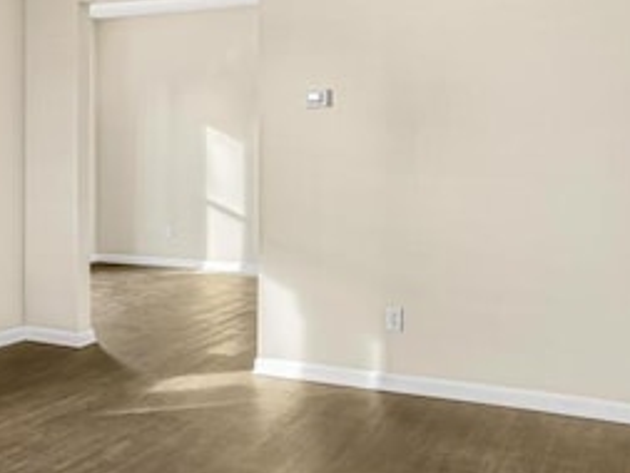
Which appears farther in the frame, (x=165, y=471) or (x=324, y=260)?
(x=324, y=260)

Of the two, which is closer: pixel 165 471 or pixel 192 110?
pixel 165 471

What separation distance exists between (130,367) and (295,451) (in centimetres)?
162

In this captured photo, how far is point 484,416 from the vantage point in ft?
14.5

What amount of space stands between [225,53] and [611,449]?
6137 millimetres

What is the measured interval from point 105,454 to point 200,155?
5.94 meters

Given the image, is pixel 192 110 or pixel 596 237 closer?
pixel 596 237

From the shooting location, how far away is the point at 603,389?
14.6 ft

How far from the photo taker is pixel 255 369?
5.06 metres

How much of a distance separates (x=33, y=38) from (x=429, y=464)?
3693mm

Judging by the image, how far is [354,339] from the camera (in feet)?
15.9

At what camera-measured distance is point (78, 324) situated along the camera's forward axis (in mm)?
5497

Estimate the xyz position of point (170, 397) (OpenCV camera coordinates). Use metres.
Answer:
(-0.77, 0.85, 4.46)

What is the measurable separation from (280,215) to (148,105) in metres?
4.86

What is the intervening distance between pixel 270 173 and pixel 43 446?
208 centimetres

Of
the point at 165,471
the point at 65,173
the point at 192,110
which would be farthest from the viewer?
the point at 192,110

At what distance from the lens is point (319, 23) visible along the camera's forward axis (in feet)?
15.7

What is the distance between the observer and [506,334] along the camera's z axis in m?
4.58

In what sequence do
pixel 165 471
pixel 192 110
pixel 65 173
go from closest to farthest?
1. pixel 165 471
2. pixel 65 173
3. pixel 192 110

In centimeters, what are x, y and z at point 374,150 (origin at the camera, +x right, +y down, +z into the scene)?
(30, -48, 472)

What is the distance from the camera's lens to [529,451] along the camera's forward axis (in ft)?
13.0

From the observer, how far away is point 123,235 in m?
9.61

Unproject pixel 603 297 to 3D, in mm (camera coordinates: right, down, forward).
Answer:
(1333, 273, 4404)
